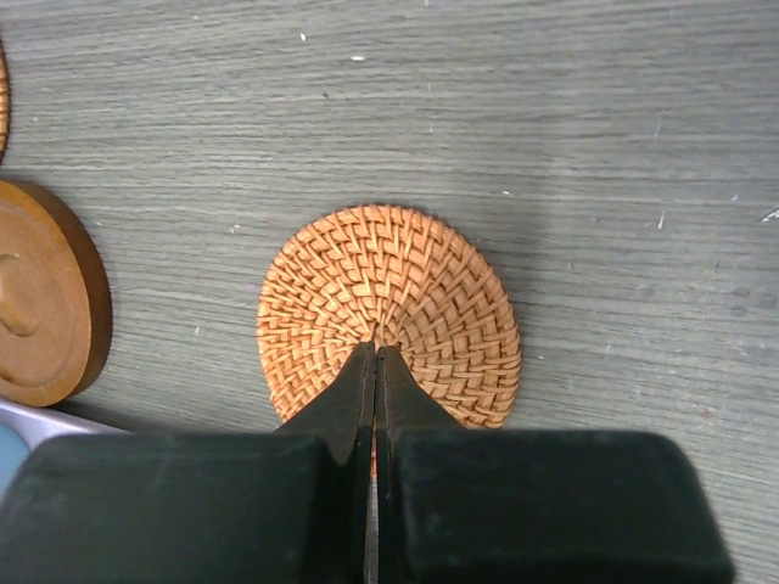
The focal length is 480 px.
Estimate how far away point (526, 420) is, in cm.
15.6
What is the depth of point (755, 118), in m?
0.12
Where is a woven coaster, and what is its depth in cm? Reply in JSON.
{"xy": [385, 274], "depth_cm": 15.6}
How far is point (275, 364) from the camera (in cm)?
17.9
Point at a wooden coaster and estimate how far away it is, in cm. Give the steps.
Location: (55, 297)
Opposite edges: (55, 198), (55, 402)
Size in pixels = 402 - 198 = 204 px
True size ~ 9.6 cm
Depth = focal length * true size / size in pixels = 480 * 9.6 / 204 = 22.6 cm
